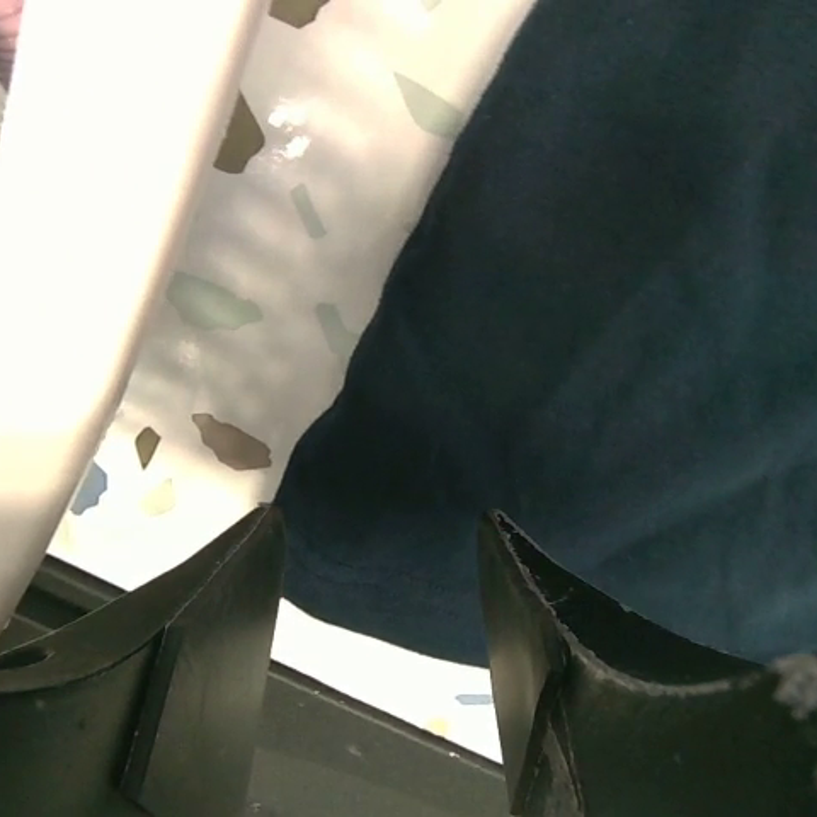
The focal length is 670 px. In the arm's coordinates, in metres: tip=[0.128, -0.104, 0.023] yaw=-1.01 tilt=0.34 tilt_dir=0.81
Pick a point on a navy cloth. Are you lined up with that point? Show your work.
Navy cloth: at (654, 339)
Where the gripper would land: (385, 482)
Gap right in the picture ≈ 0.057 m
Gap up in the picture ≈ 0.040 m
Picture right, in the arm's axes = (cos(yaw), sin(yaw)) = (cos(-1.01), sin(-1.01)) = (0.532, -0.847)
Picture up, in the arm's axes = (-sin(yaw), cos(yaw)) = (0.847, 0.532)
Move = gap right × picture right + gap up × picture up = 0.057 × (0.532, -0.847) + 0.040 × (0.847, 0.532) = (0.064, -0.027) m
Target = tip + move = (0.128, -0.104) + (0.064, -0.027) = (0.192, -0.131) m
Distance to move = √(0.064² + (-0.027)²) = 0.069 m
Lined up (within 0.02 m)? 0.069 ≥ 0.02, so no
